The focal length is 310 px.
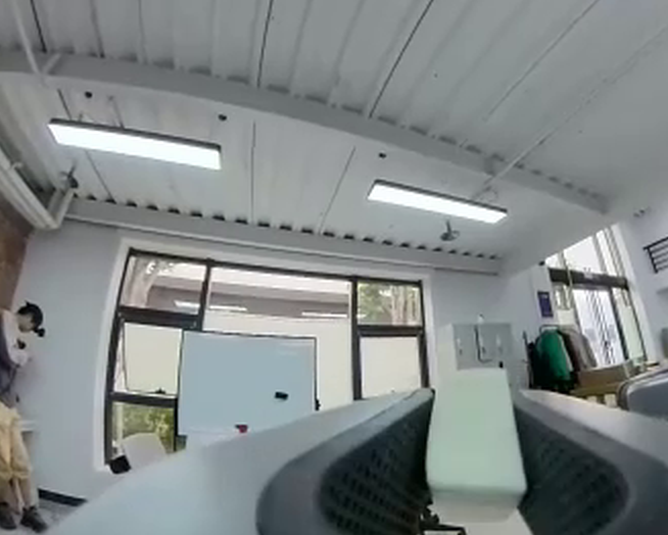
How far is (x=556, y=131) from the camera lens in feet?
5.669

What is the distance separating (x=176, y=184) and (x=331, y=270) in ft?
6.182

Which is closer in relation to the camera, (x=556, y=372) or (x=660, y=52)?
(x=660, y=52)

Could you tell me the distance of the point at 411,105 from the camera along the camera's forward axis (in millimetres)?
1794

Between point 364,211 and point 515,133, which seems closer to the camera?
point 515,133

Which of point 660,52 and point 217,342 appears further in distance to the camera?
point 217,342

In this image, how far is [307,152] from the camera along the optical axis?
2.334 m

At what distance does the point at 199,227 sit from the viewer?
3.342 m

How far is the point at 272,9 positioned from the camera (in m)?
1.331

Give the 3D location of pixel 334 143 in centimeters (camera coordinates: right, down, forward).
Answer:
(-3.5, -89.8, 223.0)

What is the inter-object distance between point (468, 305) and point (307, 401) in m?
2.322

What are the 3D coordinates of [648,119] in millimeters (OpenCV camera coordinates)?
(2285, -1162, 1352)

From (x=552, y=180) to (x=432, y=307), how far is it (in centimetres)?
209.7

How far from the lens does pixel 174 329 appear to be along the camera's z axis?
3.358 m

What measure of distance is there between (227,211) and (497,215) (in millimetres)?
2602

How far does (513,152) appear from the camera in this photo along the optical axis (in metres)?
2.034

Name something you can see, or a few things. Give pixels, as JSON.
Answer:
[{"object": "food", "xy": [474, 444]}]

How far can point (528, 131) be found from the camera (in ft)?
5.908
